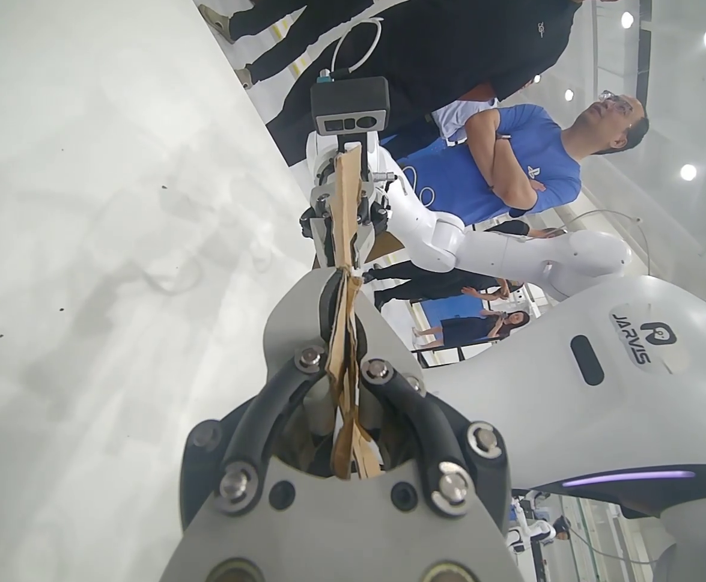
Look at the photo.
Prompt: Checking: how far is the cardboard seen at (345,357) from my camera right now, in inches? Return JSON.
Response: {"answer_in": 4.3}

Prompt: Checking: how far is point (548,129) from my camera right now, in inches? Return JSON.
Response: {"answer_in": 38.3}

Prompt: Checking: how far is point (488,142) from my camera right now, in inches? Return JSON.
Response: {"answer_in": 37.6}

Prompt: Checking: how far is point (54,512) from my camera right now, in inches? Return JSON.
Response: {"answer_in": 7.3}

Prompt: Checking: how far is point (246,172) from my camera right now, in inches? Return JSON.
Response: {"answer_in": 20.9}

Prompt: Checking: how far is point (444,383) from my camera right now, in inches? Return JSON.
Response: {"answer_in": 19.3}

